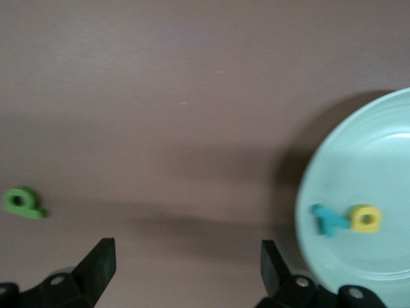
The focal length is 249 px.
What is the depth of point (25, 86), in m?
0.20
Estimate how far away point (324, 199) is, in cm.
21.9
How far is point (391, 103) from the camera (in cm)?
19.6
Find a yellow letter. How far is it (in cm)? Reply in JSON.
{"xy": [366, 219], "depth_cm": 22.3}
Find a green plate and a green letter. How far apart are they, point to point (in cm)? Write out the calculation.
Green plate: pixel (359, 148), depth ≈ 21.2 cm
Green letter: pixel (23, 203), depth ≈ 22.0 cm
Difference across the image ≈ 29.9 cm
Depth difference = 22.0 − 21.2 = 0.8 cm
Straight-line distance = √(difference across the image² + depth difference²) = √(29.9² + 0.8²) = 29.9 cm
